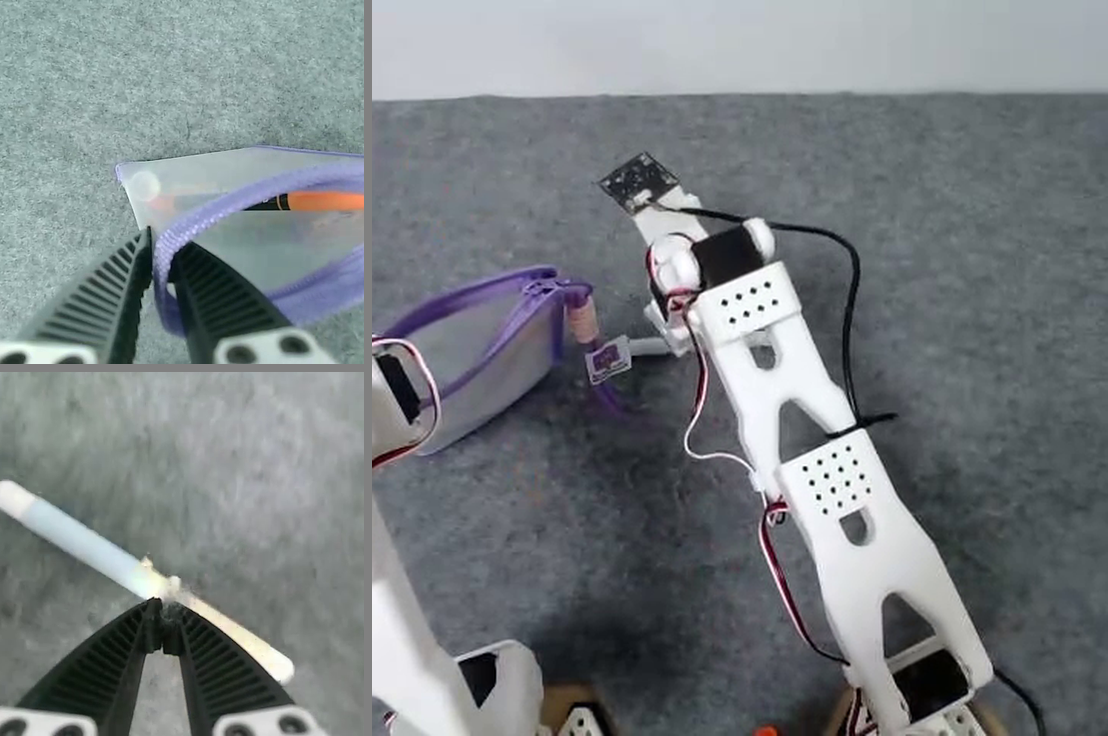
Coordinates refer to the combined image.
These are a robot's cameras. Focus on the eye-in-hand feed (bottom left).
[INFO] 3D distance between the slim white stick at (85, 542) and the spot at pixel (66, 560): 1 centimetre
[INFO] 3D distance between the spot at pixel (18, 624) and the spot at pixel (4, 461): 7 centimetres
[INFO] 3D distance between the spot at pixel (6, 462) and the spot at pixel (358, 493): 14 centimetres
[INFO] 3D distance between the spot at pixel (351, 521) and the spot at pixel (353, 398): 5 centimetres
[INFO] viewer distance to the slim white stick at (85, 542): 14 centimetres
